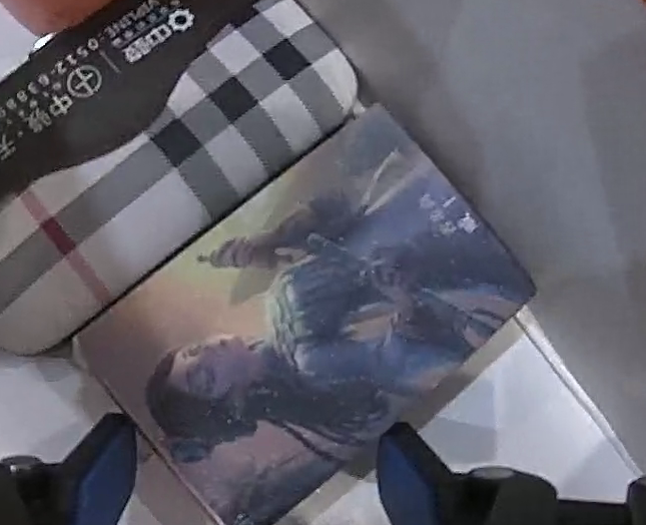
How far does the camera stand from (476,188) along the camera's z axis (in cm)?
14.0

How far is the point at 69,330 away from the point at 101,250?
16mm

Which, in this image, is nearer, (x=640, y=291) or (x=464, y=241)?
(x=640, y=291)

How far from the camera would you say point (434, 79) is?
0.128 meters

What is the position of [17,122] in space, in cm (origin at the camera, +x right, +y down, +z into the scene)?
(-6.0, -2.8, 13.9)

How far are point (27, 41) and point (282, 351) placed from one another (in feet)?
0.308

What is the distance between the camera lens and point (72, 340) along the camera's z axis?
5.50 inches

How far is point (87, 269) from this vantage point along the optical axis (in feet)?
0.448

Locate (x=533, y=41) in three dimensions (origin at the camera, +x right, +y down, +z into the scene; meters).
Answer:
(0.030, -0.031, 0.100)

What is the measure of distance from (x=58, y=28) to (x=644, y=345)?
0.438 feet

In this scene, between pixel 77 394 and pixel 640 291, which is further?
pixel 77 394

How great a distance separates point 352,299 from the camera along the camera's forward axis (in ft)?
0.453

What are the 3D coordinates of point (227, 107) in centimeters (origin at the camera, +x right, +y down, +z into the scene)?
(-1.8, -3.0, 14.3)

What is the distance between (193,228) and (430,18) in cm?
5.8

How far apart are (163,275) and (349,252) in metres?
0.035

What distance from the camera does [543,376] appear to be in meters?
0.156

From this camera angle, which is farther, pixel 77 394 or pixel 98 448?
pixel 77 394

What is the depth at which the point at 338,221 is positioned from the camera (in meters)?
0.141

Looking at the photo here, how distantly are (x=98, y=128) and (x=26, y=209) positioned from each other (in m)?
0.021

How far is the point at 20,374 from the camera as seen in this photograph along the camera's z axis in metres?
0.146

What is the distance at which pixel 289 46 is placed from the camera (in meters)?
0.146
